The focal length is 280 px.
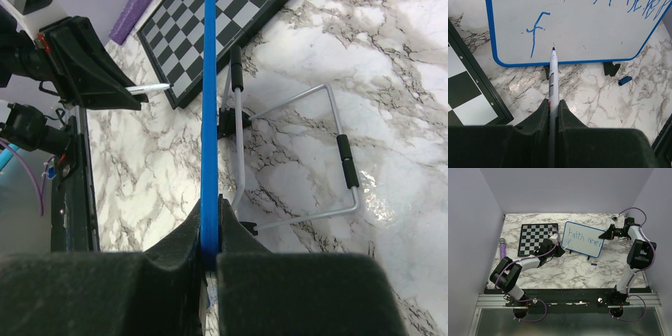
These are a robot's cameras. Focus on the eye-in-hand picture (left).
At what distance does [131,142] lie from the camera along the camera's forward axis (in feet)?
1.71

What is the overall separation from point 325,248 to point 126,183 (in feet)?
1.17

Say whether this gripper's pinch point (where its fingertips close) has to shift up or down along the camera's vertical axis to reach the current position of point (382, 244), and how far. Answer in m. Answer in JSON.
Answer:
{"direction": "down", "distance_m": 0.044}

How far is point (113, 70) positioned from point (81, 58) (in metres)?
0.04

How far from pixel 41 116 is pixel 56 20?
1.223 ft

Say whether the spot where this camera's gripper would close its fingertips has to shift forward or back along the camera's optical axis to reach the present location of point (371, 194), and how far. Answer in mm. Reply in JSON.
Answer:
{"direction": "forward", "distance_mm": 97}

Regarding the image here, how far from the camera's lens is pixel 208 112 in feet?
0.37

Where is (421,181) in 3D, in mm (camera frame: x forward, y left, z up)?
(227, -163, -10)

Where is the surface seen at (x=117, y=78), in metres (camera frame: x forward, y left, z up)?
(0.357, 0.142, 0.118)

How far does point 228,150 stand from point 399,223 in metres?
0.21

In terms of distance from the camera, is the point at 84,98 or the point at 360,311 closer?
the point at 360,311

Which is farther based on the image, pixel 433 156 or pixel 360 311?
pixel 433 156

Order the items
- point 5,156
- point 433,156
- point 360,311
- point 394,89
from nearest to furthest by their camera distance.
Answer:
1. point 360,311
2. point 433,156
3. point 394,89
4. point 5,156

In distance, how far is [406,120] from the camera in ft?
0.82

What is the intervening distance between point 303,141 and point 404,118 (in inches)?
3.82

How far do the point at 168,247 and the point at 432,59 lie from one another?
29.8 cm

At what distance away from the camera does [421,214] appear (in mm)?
220

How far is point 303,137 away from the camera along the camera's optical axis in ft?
1.00

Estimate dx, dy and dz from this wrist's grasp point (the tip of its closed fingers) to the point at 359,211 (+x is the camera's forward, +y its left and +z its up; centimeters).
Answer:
(9.9, -12.7, -1.9)

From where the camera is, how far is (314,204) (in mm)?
274

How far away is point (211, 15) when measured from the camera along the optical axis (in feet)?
0.49

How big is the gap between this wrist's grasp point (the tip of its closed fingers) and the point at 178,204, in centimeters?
24.9

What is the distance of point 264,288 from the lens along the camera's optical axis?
31 millimetres

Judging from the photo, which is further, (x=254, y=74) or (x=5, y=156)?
(x=5, y=156)

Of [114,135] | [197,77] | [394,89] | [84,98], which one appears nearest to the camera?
[394,89]

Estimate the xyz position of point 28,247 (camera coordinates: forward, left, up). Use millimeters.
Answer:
(640, 464, -182)

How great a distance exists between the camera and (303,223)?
0.899ft
